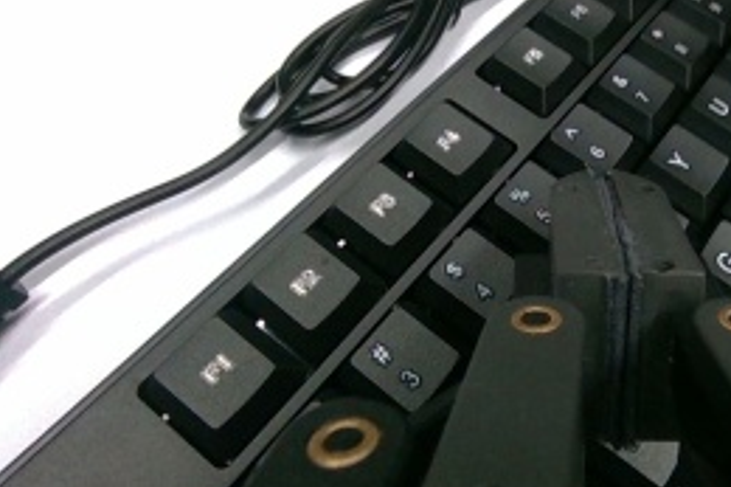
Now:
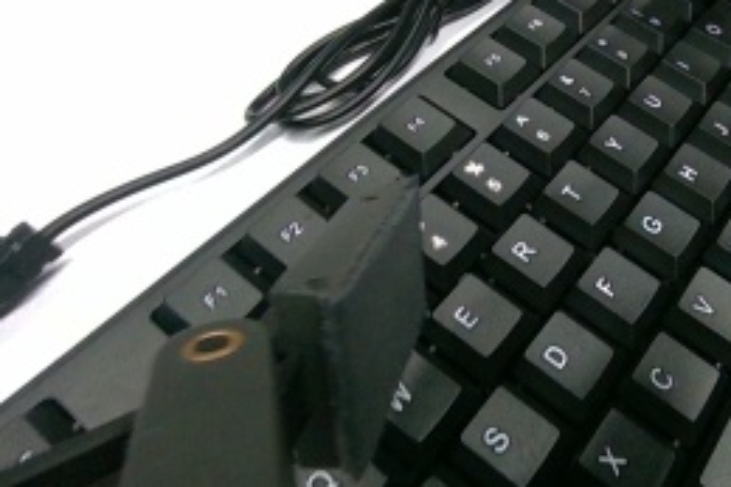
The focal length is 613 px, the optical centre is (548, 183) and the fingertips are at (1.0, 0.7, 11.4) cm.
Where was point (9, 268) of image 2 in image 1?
out of view
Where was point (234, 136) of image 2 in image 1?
[232, 148]
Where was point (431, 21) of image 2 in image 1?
[454, 1]
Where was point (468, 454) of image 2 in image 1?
out of view
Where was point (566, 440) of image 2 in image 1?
out of view
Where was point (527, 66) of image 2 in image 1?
[573, 64]
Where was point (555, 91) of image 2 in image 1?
[607, 95]
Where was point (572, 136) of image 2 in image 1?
[629, 152]
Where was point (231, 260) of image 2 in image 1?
[233, 319]
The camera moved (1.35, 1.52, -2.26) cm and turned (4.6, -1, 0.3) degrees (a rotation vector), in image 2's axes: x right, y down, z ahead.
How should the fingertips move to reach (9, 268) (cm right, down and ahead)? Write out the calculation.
Match in image 1: out of view, so can't triangulate
Estimated depth ≈ 12.7 cm
Right of the camera = (x − centre x) × depth ÷ focal length = (9 − 548) × 12.7 ÷ 613 = -11.2 cm
Down from the camera = (y − centre y) × depth ÷ focal length = (268 − 183) × 12.7 ÷ 613 = 1.8 cm
Offset = (right, down, depth) − fingertips = (-11.2, 1.8, 12.7) − (1.0, 0.7, 11.4) = (-12.2, 1.1, 1.3) cm
Is that point where the fingertips would close? no
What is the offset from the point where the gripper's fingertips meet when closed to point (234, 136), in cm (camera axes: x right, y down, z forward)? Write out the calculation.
Match in image 1: (232, 148)
Lens distortion: small
With the camera's turn undone = (232, 148) rotated by (-4.6, 1, -0.3) degrees = (246, 199)
Shift in y = 199 − 136 = 63 px
Pixels from centre = 199 − 183 = 16 px
Depth = (focal length × move down − pixels from centre × move ahead) ÷ shift = (613 × 1.52 − 16 × (-2.26)) ÷ 63 = (931.76 − (-36.16)) ÷ 63 = 967.92 ÷ 63 = 15.4 cm
Right of the camera = (x − centre x) × depth ÷ focal length = (234 − 548) × 15.4 ÷ 613 = -7.9 cm
Down from the camera = (y − centre y) × depth ÷ focal length = (136 − 183) × 15.4 ÷ 613 = -1.2 cm
Offset = (right, down, depth) − fingertips = (-7.9, -1.2, 15.4) − (1.0, 0.7, 11.4) = (-8.9, -1.9, 4.0) cm
Is that point where the fingertips would close? no
